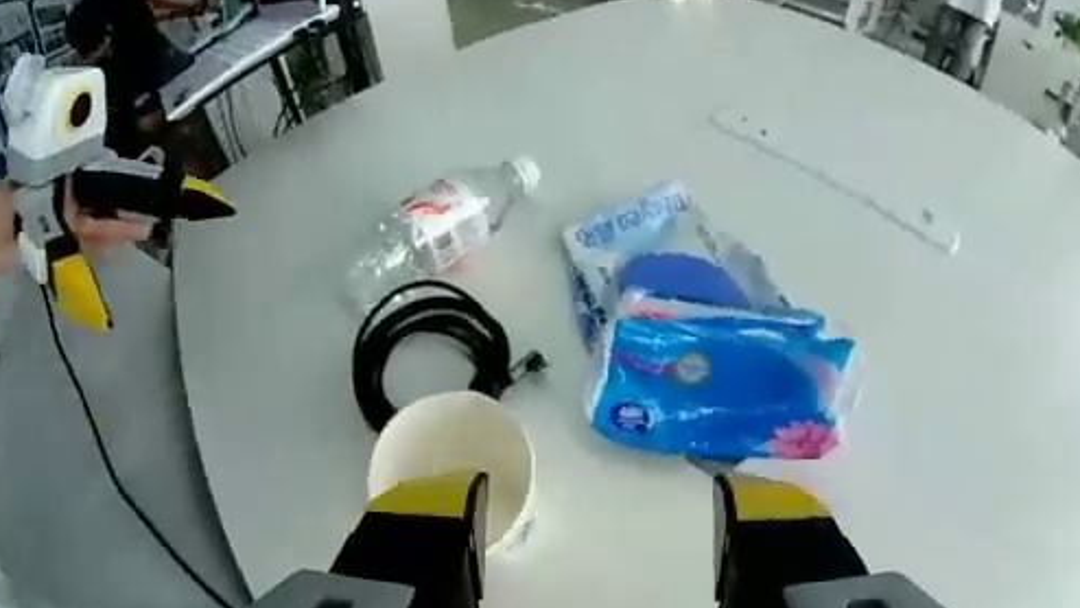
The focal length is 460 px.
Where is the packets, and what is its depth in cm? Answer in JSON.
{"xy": [715, 366], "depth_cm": 23.7}
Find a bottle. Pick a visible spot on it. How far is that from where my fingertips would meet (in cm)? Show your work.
Where the fingertips would meet: at (633, 463), depth: about 12.8 cm
Bottle: at (438, 226), depth: about 30.6 cm
Forward = object depth - fingertip depth = 30.6 - 12.8 = 17.8 cm
Right of the fingertips: about -12.0 cm
Down from the fingertips: about -8.9 cm
Total distance = sqrt(forward^2 + right^2 + down^2) = sqrt(17.8^2 + (-12.0)^2 + (-8.9)^2) = 23.2 cm
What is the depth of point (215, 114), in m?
1.265
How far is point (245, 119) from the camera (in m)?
1.372
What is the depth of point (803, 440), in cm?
20.5
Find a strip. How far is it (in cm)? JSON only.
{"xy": [836, 176], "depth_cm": 41.1}
